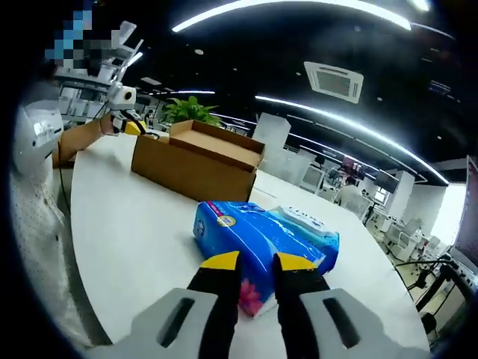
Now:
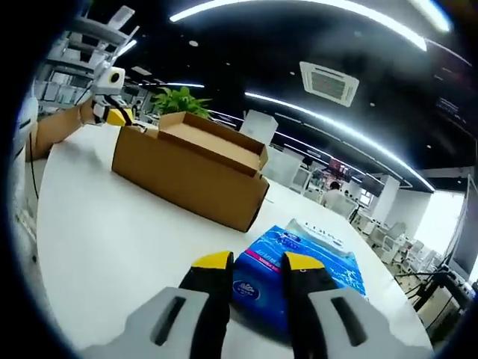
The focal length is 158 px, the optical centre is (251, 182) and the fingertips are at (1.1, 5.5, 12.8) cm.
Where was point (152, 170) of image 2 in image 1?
[165, 169]
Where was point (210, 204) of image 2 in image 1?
[211, 193]
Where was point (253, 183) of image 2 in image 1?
[247, 175]
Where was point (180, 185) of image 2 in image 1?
[187, 179]
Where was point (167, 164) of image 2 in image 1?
[176, 162]
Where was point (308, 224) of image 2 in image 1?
[291, 208]
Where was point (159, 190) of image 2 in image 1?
[171, 184]
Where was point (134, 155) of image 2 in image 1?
[149, 157]
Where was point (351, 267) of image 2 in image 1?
[328, 246]
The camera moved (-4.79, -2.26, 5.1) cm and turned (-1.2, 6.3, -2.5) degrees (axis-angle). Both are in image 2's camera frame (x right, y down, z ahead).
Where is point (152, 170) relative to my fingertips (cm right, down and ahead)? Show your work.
Match in image 1: (165, 169)
Lens distortion: too large to triangulate
Depth ≈ 22.2 cm
Right of the camera ≈ -16.4 cm
Down from the camera ≈ -1.9 cm
Offset = (right, down, depth) - fingertips = (-16.4, -1.9, 22.2) - (1.1, 5.5, 12.8) = (-17.5, -7.4, 9.4) cm
Would closing now pinch that exact spot? no
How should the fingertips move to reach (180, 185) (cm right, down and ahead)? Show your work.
Match in image 1: (187, 179)
Lens distortion: small
With the camera's turn undone = (187, 179) rotated by (1.2, -6.3, 2.5) degrees = (166, 172)
Parallax in x = 166 - 180 = -14 px
Pixels from centre = 166 - 251 = -85 px
Depth = (focal length × move right - pixels from centre × move ahead) / parallax = (158 × (-4.79) - (-85) × 5.1) / (-14) = (-756.82 - (-433.5)) / (-14) = -323.32 / (-14) = 23.1 cm
Right of the camera ≈ -11.3 cm
Down from the camera ≈ 0.4 cm
Offset = (right, down, depth) - fingertips = (-11.3, 0.4, 23.1) - (1.1, 5.5, 12.8) = (-12.4, -5.1, 10.3) cm
Would closing now pinch that exact spot? no
